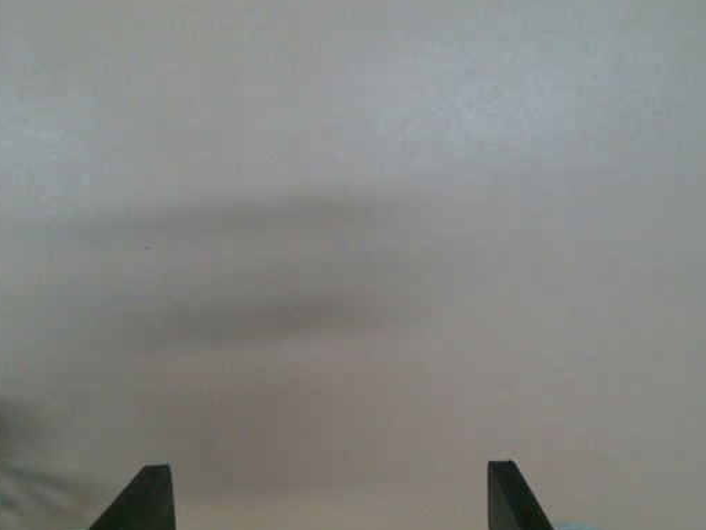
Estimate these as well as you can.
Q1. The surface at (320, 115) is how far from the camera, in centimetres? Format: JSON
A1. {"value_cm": 50.7}

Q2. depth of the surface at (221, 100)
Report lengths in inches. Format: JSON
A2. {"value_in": 20.1}

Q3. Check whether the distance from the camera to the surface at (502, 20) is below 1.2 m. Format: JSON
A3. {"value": true}

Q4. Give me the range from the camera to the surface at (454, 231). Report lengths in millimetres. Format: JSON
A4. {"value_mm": 520}

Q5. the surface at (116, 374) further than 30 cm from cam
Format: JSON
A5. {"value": true}

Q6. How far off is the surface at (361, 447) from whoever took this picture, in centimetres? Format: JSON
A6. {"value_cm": 57.6}

